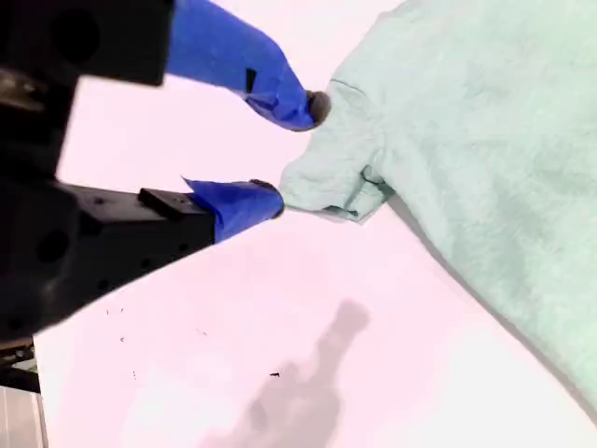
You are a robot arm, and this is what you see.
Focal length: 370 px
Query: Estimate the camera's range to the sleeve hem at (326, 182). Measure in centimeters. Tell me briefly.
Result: Around 19.5 centimetres.
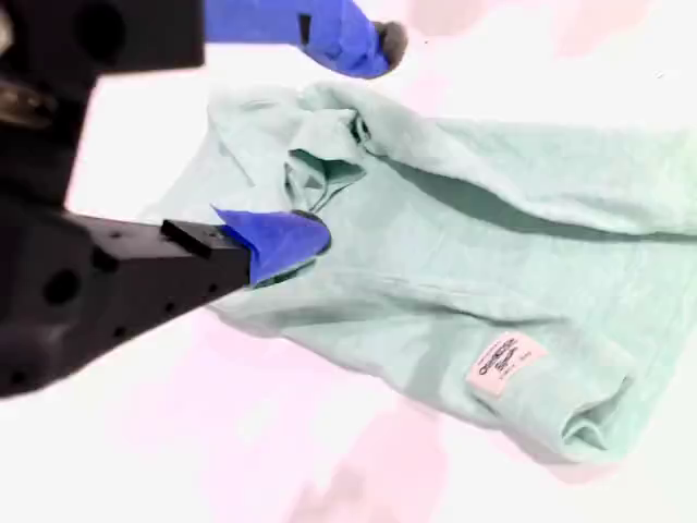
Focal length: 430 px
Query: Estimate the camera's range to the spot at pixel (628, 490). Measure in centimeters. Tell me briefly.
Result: Around 12.7 centimetres.
